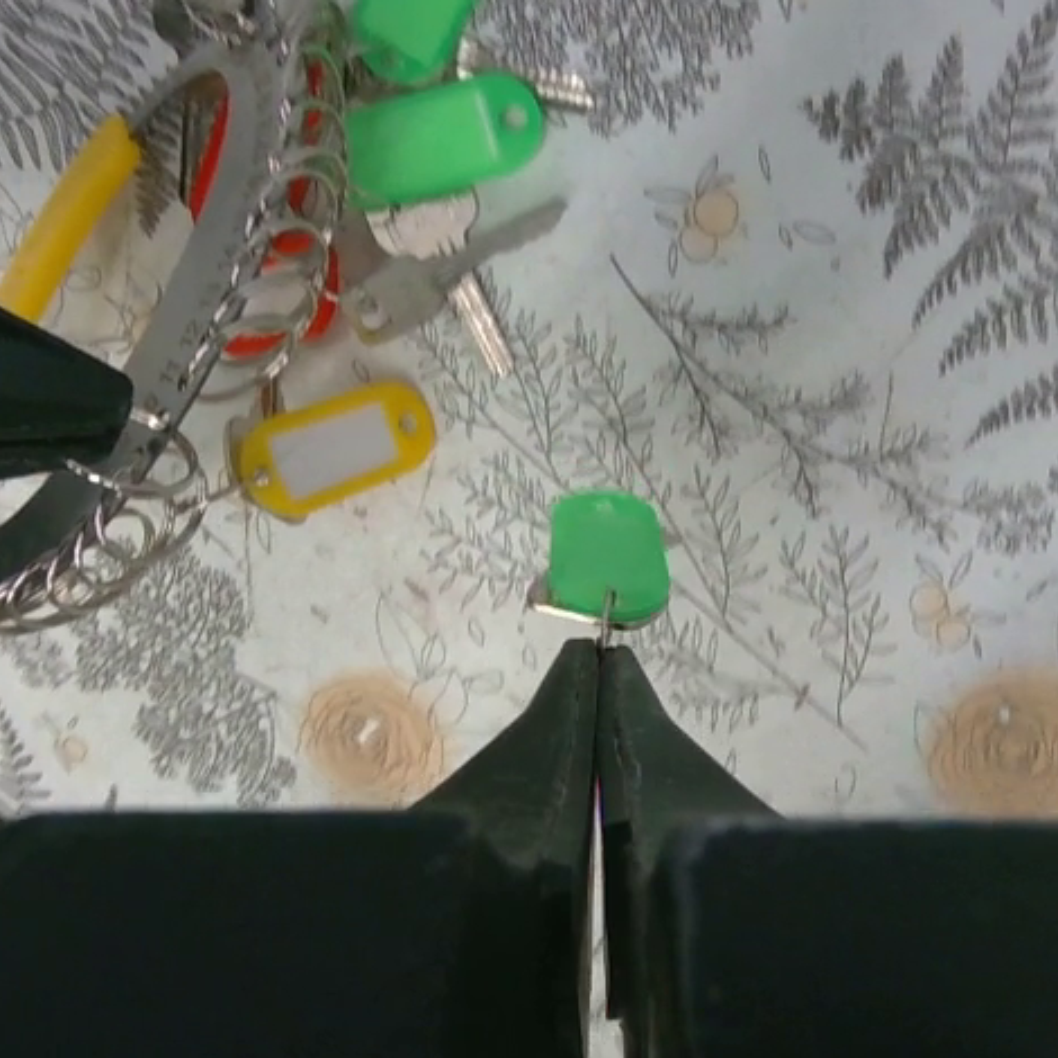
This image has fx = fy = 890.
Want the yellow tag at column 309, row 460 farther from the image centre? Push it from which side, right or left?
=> Right.
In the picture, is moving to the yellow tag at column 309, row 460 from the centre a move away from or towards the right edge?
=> Away from.
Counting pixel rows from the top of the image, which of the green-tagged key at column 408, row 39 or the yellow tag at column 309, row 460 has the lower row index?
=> The green-tagged key.
